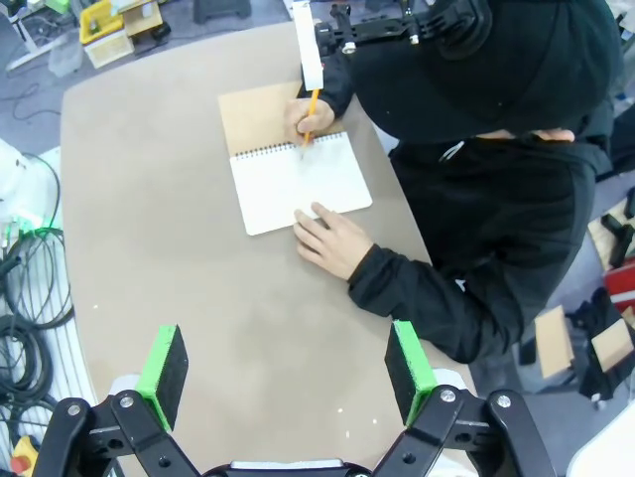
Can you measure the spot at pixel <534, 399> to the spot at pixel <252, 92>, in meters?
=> Roughly 1.726 meters.
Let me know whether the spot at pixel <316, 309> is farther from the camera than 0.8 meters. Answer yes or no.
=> no
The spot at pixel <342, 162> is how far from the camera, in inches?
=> Its depth is about 23.8 inches.
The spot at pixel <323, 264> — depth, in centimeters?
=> I'd estimate 53.3 centimeters.
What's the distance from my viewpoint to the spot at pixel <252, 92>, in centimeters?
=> Depth: 62.7 centimeters.
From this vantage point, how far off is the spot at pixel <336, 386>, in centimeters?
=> 51.5 centimeters.
